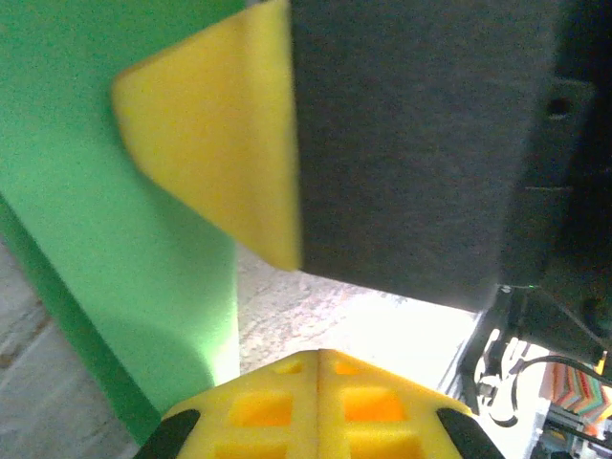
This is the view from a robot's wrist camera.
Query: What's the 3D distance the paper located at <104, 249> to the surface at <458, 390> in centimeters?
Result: 26.9cm
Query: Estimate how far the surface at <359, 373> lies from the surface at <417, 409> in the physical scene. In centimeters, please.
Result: 1.6cm
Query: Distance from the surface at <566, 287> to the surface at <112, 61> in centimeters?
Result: 9.3cm
